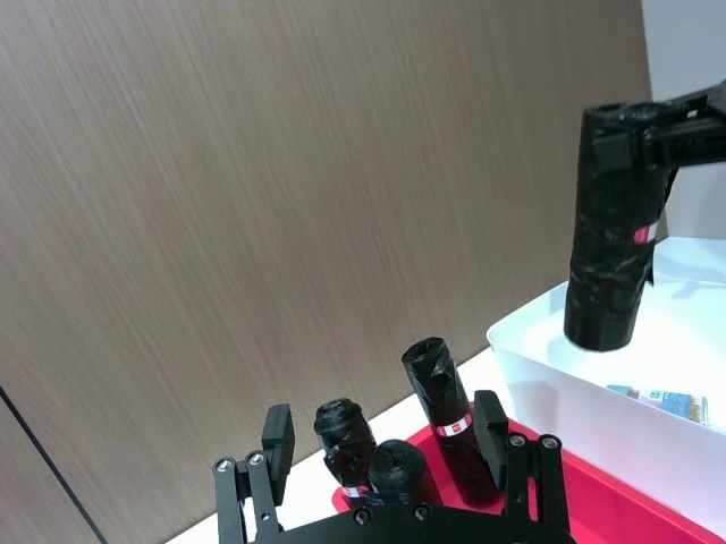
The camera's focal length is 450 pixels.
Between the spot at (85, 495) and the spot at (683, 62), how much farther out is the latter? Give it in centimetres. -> ~24.7 cm
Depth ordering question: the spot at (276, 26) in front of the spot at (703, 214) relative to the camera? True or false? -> true
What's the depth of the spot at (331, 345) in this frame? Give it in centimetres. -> ~57.2 cm
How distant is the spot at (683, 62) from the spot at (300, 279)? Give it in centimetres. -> ~70.5 cm
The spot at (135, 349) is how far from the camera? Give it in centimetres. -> ~47.3 cm
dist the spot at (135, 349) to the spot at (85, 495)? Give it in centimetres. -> ~16.1 cm
